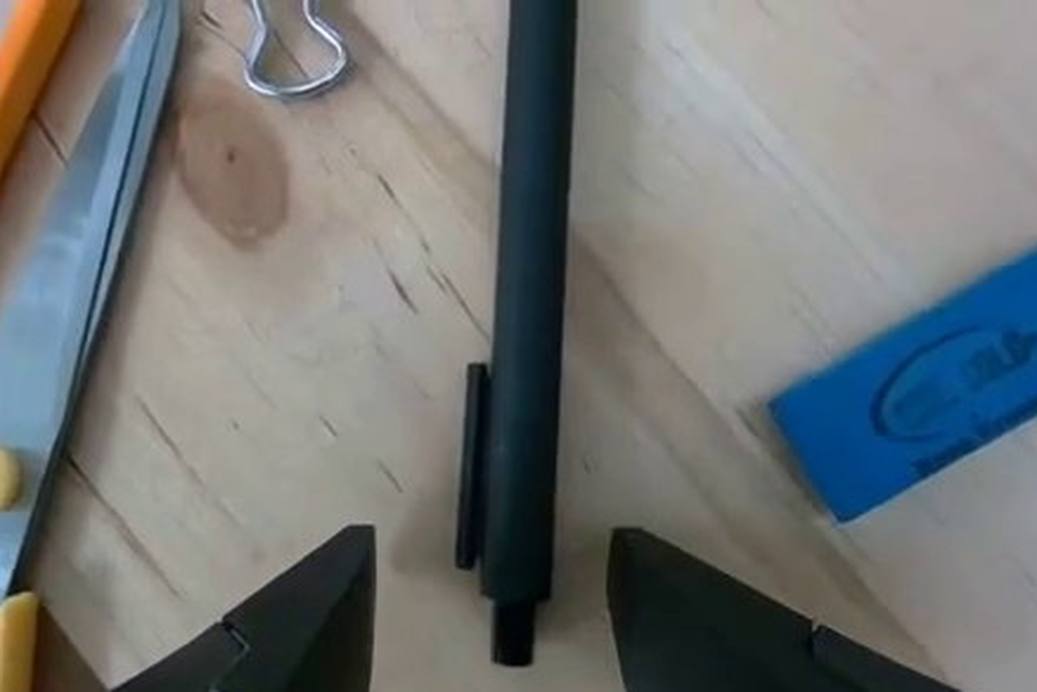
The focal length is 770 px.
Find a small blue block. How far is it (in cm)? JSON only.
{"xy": [1019, 342], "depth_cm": 10.2}
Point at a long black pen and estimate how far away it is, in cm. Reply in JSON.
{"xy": [505, 543], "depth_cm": 10.5}
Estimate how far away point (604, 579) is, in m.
0.109
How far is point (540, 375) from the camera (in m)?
0.107
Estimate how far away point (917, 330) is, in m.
0.104
